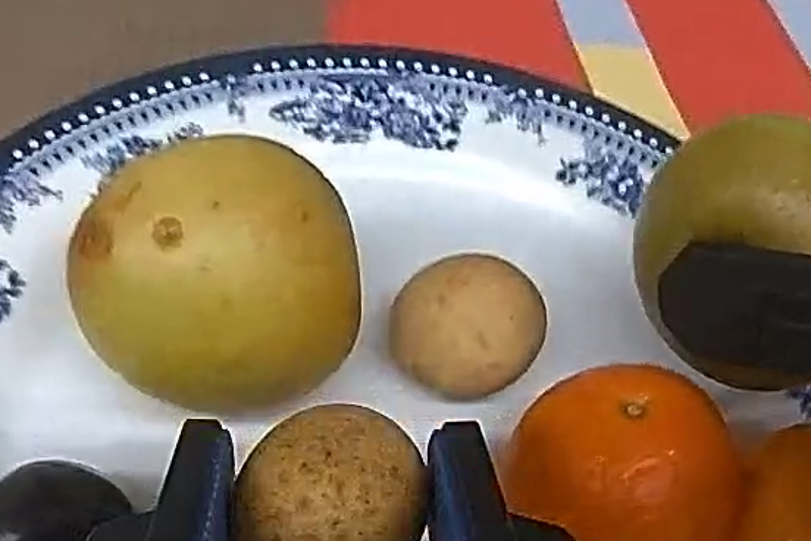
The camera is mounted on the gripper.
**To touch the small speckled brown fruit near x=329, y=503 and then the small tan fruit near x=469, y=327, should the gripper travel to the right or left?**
right

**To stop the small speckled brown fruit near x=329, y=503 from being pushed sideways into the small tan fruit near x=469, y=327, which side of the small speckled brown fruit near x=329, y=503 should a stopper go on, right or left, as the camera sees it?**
right

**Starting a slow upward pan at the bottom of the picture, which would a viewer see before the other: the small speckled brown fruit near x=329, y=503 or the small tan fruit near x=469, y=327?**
the small speckled brown fruit

